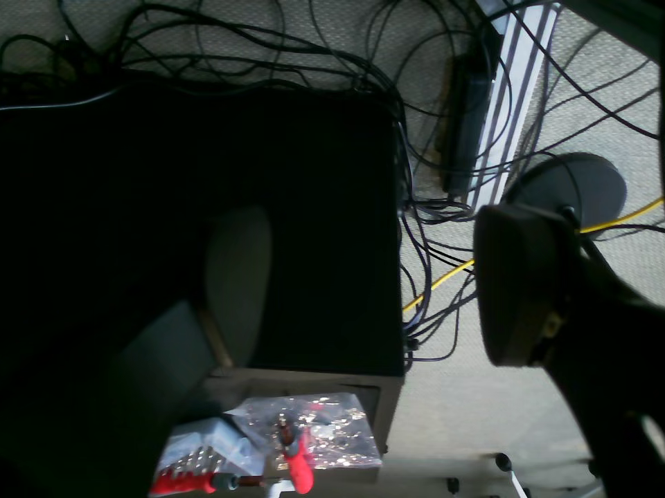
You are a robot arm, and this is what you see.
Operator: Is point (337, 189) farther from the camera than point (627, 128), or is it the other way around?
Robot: It's point (627, 128).
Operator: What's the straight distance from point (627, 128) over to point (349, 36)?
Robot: Roughly 47.9cm.
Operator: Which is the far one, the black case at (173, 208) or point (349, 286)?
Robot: Probably the black case at (173, 208).
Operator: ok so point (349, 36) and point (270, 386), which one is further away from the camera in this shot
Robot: I think point (349, 36).
